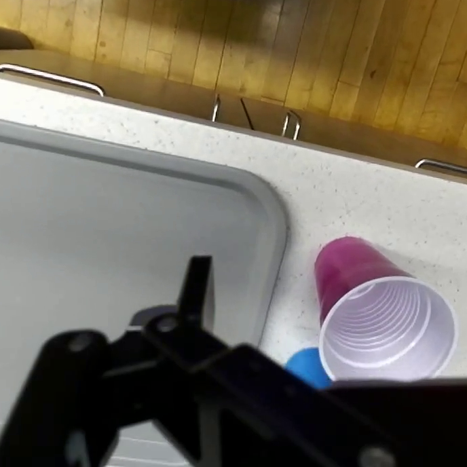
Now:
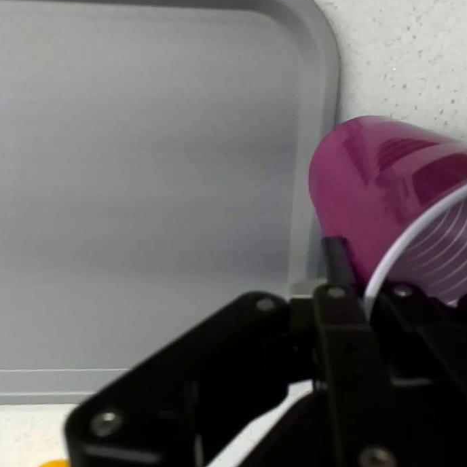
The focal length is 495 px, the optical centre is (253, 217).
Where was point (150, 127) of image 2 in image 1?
[139, 253]
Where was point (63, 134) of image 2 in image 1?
[72, 247]
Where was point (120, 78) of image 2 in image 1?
[124, 216]
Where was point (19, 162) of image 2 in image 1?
[32, 262]
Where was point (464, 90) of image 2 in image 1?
hidden
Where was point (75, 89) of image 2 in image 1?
[88, 218]
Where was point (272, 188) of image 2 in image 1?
[223, 311]
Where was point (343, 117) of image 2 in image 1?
[285, 268]
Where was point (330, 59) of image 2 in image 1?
[279, 232]
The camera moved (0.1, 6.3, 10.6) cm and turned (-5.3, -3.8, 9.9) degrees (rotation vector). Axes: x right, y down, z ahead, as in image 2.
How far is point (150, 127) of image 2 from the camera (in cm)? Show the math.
Match in image 1: (139, 253)
Lens distortion: small
Without the rotation = (139, 253) rotated by (5.3, 3.8, -9.9) degrees = (177, 223)
Disparity in y = 223 − 127 = 96 px
Pixels from centre = 223 − 217 = 6 px
Depth = (focal length × move down − pixels from centre × move ahead) ÷ disparity = (495 × 6.3 − 6 × 10.6) ÷ 96 = (3118.5 − 63.6) ÷ 96 = 3054.9 ÷ 96 = 31.8 cm
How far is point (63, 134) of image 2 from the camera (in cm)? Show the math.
Match in image 1: (72, 247)
Lens distortion: small
Without the rotation = (72, 247) rotated by (5.3, 3.8, -9.9) degrees = (113, 228)
Disparity in y = 228 − 134 = 94 px
Pixels from centre = 228 − 217 = 11 px
Depth = (focal length × move down − pixels from centre × move ahead) ÷ disparity = (495 × 6.3 − 11 × 10.6) ÷ 94 = (3118.5 − 116.6) ÷ 94 = 3001.9 ÷ 94 = 31.9 cm
